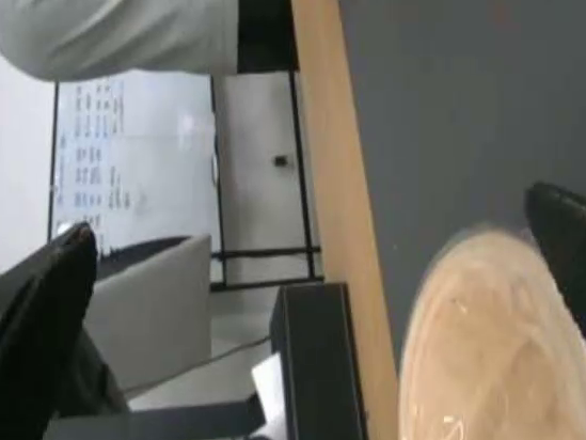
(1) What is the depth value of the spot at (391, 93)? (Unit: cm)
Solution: Approximately 53.0 cm.
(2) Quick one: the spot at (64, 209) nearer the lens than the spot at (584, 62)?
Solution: No.
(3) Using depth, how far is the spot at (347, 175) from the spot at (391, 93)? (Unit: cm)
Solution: Approximately 17.8 cm.
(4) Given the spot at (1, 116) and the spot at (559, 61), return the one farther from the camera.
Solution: The spot at (1, 116).
